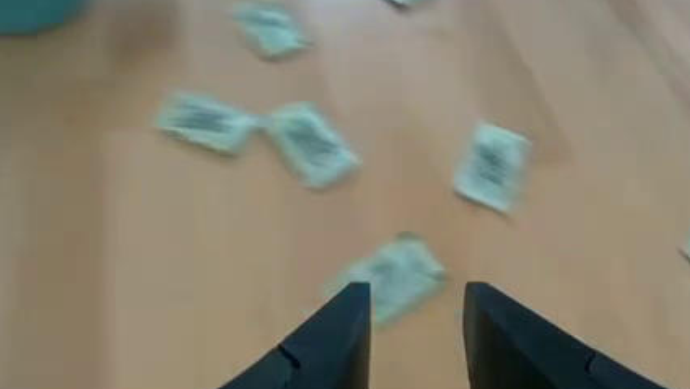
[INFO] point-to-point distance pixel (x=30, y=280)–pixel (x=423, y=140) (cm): 23.4
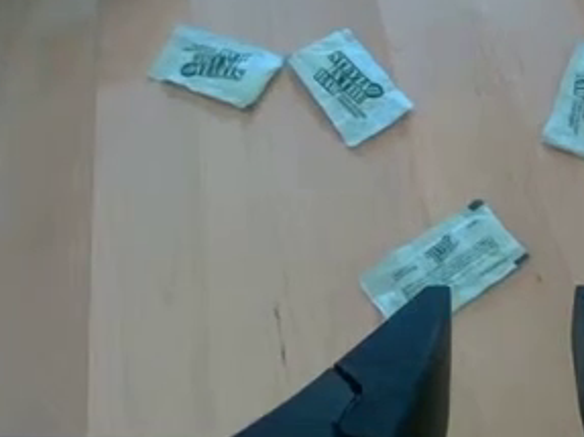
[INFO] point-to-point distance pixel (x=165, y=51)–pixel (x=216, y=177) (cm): 8.1
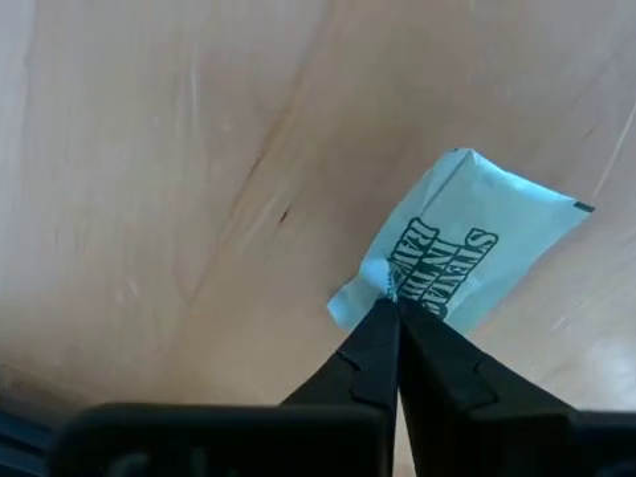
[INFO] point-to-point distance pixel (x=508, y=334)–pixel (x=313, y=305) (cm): 5.2
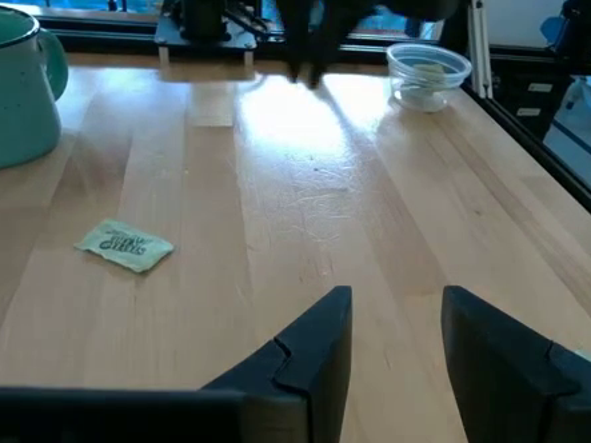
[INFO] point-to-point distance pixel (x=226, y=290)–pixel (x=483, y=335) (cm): 23.2
